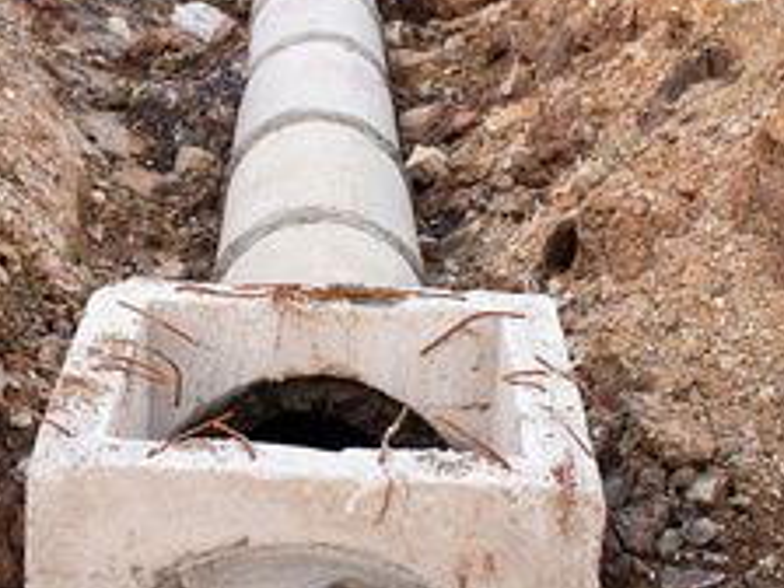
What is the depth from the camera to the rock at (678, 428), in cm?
432.0
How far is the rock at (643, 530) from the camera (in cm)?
415.6
